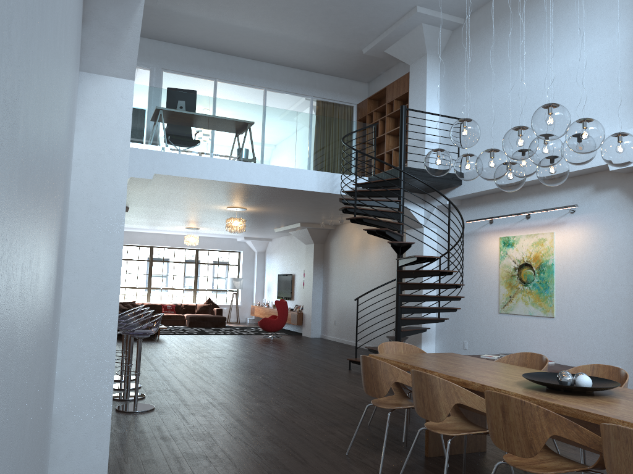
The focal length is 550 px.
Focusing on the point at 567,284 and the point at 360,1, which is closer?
the point at 567,284

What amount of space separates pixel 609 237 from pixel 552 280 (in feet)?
3.42

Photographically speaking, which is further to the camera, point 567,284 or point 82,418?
point 567,284

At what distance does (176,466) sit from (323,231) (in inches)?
429

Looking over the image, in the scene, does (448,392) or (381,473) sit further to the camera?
(381,473)

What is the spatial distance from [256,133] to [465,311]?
4656 millimetres

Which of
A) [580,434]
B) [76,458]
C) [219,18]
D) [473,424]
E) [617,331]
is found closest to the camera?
[580,434]

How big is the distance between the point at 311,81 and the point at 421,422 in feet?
29.6

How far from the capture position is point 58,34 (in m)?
1.22

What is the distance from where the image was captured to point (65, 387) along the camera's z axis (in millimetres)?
2985

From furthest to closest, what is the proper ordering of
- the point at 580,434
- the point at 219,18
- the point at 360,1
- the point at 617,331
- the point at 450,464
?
the point at 219,18 → the point at 360,1 → the point at 617,331 → the point at 450,464 → the point at 580,434

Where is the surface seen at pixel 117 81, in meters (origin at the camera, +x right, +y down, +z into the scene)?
(-1.16, -0.91, 3.20)

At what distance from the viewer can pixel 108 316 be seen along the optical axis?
3096 mm

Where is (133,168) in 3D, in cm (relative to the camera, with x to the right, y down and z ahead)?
(-274, -102, 821)

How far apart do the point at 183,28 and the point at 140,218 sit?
214 inches

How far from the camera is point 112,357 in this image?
3.09 metres

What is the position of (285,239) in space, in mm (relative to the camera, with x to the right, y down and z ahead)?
(-1001, 71, 17925)

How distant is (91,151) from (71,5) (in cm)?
155

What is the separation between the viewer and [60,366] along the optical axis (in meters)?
2.98

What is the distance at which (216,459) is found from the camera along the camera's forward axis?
426 centimetres

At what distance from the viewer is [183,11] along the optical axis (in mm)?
10108

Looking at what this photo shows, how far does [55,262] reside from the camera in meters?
1.92

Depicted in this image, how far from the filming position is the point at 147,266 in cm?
1880
